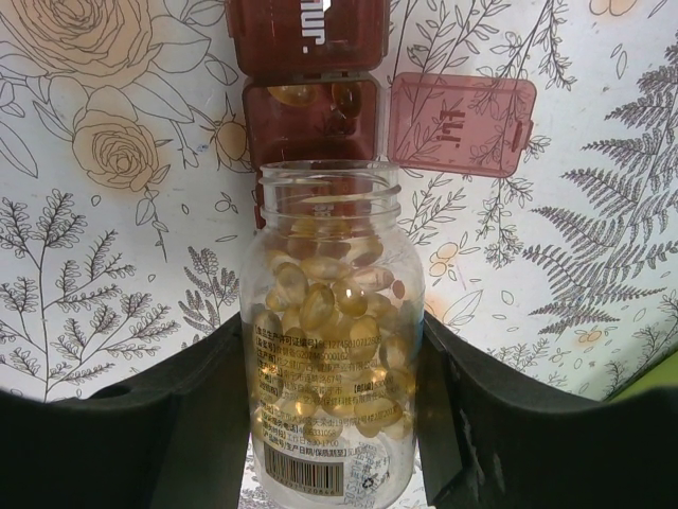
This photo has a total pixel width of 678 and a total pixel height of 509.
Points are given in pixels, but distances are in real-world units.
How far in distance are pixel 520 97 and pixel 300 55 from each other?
58 millimetres

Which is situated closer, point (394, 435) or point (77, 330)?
point (394, 435)

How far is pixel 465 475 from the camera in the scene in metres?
0.079

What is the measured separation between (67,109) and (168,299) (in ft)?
0.265

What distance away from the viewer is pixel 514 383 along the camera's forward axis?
0.079 meters

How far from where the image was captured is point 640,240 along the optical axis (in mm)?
198

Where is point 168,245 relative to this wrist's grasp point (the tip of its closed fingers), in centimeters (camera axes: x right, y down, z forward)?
(-6.4, -2.4, 1.0)

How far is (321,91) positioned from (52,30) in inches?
2.99

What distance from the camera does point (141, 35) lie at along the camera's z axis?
0.117 meters

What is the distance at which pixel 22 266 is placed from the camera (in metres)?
0.155

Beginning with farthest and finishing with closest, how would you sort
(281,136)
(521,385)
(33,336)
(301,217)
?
(33,336) > (281,136) > (301,217) > (521,385)

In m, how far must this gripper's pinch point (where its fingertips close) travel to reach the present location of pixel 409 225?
0.050

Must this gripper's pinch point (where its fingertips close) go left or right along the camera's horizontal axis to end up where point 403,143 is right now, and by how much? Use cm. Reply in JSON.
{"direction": "right", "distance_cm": 2.0}

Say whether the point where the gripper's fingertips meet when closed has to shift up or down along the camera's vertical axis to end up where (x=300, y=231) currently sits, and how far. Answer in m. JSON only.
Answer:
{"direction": "up", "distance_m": 0.026}

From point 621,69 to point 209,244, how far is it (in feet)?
0.536

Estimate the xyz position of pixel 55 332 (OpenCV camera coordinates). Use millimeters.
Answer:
(-122, 31, 176)

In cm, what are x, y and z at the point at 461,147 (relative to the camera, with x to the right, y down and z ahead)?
(3.5, -3.2, 12.1)

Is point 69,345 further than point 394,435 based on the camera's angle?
Yes

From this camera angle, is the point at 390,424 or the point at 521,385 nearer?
the point at 521,385

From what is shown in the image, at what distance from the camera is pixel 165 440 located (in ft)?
0.213

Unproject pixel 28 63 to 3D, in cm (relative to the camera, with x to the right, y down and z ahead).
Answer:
(-8.8, -5.6, 11.7)

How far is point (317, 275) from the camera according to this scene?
0.324ft

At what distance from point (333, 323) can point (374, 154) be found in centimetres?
5.8

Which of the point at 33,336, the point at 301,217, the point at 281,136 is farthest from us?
the point at 33,336

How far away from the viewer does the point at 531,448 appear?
5.3cm

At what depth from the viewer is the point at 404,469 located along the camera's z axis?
0.114 m

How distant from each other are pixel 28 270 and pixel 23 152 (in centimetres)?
5.0
